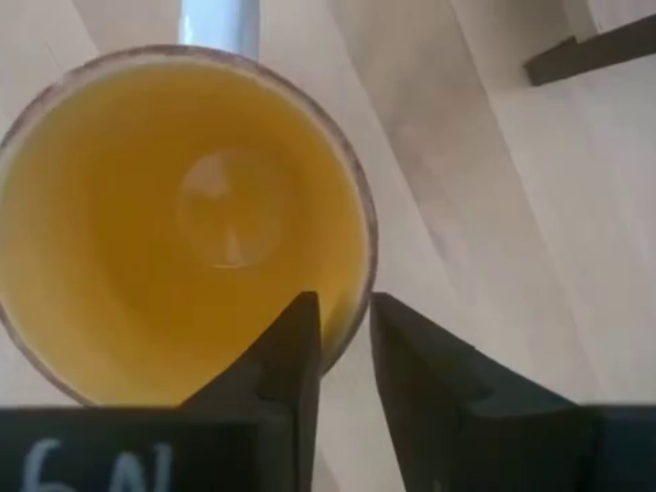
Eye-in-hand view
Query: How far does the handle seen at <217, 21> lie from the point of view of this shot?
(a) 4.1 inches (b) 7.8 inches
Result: a
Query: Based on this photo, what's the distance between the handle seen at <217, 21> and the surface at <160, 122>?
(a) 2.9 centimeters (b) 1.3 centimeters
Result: a
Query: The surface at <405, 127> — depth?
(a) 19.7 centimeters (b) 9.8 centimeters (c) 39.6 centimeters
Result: a
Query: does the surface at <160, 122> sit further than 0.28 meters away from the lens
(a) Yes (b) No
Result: b
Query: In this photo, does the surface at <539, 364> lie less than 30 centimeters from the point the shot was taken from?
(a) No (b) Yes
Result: b
